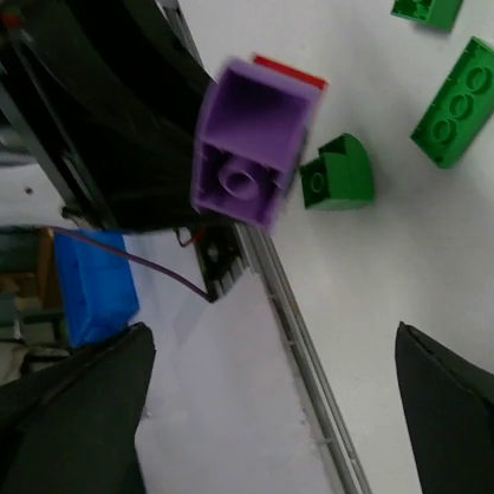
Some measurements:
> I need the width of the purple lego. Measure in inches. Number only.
1.3
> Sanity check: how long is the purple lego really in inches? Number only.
2.0
